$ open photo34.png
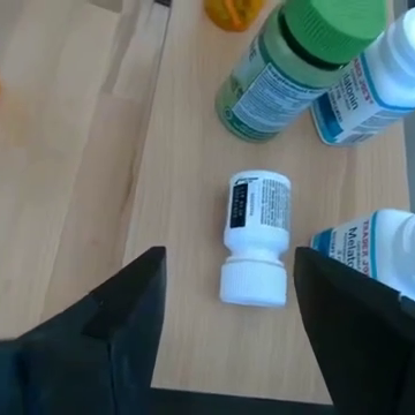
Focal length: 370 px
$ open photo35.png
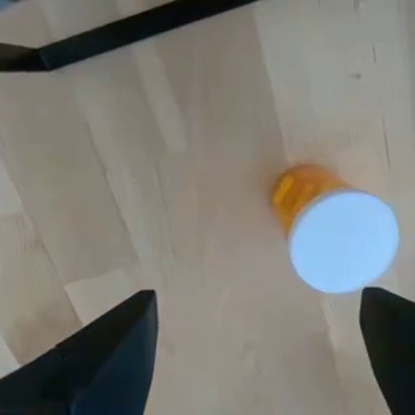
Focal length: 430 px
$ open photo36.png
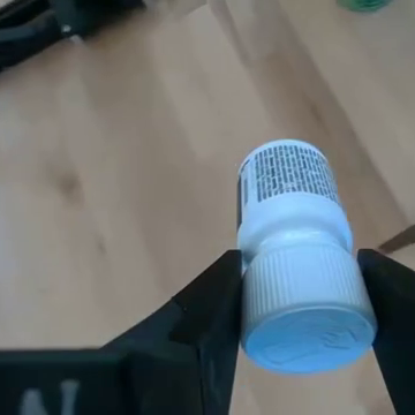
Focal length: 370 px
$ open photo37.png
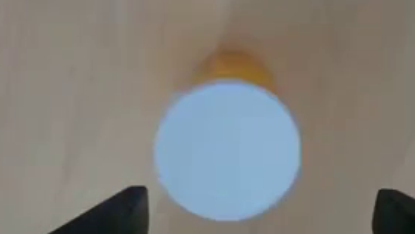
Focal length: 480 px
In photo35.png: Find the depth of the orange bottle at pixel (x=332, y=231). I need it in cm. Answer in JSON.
{"answer_cm": 17.3}
